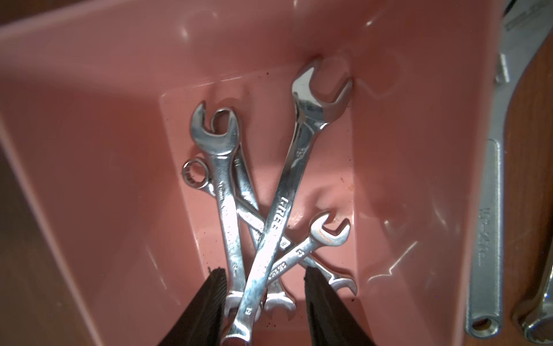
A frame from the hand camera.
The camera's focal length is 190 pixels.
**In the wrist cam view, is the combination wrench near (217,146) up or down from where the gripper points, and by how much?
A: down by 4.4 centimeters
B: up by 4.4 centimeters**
B: up by 4.4 centimeters

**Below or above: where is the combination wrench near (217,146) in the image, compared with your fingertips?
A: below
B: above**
B: above

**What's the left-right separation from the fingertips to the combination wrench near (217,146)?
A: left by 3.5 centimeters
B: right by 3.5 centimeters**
A: left by 3.5 centimeters

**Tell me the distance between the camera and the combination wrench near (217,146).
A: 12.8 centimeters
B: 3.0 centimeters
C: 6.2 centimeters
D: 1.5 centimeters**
A: 12.8 centimeters

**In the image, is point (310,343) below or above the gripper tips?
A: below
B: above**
A: below

